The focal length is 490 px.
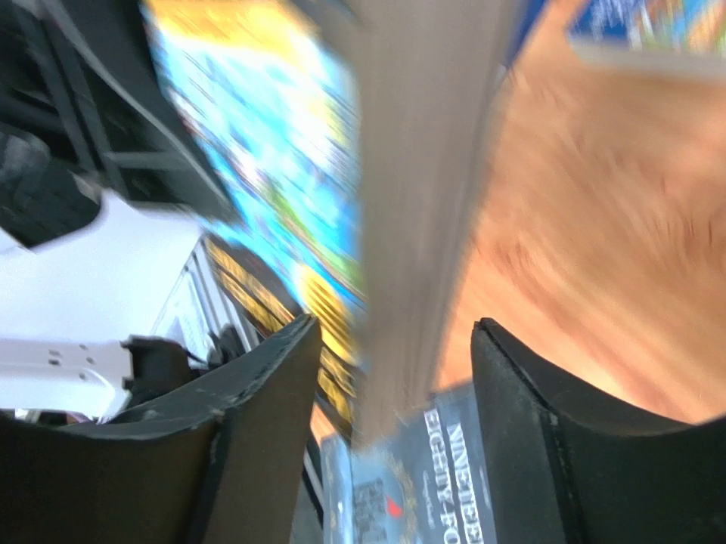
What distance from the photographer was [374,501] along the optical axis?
398 mm

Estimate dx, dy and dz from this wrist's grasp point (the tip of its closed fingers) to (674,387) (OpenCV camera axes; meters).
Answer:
(0.172, 0.051, 0.121)

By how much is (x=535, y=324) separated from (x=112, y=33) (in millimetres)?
298

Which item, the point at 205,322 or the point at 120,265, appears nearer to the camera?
the point at 205,322

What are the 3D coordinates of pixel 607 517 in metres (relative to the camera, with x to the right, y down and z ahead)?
(0.030, 0.030, 0.057)

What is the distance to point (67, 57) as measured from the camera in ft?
0.68

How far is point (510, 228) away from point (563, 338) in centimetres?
9.8

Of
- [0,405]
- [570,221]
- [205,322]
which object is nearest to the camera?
[570,221]

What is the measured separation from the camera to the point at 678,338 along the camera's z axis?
0.27 meters

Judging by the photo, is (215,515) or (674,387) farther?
(674,387)

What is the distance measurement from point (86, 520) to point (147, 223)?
0.80 m

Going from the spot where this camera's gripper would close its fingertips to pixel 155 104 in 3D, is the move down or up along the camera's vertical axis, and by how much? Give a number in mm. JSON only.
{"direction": "up", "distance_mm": 81}

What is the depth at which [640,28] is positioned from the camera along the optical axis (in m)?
0.30

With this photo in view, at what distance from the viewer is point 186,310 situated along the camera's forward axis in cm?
80.3

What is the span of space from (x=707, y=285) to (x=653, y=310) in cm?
3.3

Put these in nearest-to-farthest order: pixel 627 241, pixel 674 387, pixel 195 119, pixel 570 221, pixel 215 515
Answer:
pixel 215 515 < pixel 195 119 < pixel 674 387 < pixel 627 241 < pixel 570 221

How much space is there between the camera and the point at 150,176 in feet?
0.74

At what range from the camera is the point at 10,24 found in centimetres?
24.5

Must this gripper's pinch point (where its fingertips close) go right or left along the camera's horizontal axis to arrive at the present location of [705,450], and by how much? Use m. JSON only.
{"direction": "right", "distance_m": 0.021}

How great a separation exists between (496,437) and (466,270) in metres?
0.30

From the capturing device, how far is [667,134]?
0.30 metres

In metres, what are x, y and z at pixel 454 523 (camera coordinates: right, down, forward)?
(0.064, 0.175, 0.335)

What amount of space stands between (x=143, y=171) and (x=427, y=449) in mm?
277

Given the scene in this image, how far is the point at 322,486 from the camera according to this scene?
47.9cm

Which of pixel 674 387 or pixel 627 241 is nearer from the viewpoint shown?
pixel 674 387

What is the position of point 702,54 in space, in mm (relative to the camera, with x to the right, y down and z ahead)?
(199, -127, 271)

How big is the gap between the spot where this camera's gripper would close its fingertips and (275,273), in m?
0.06
